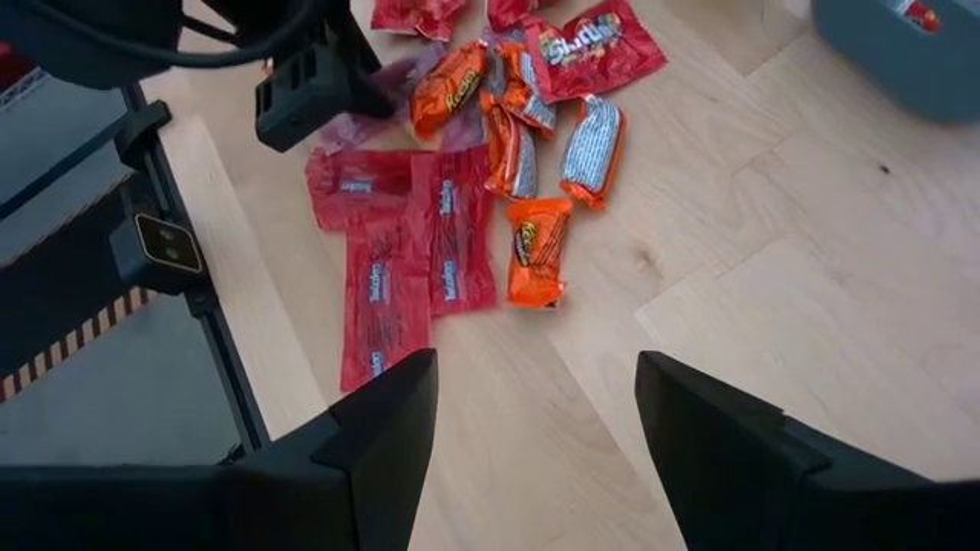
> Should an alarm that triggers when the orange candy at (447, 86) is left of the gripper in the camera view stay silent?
no
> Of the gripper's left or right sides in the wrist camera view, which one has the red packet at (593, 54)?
right
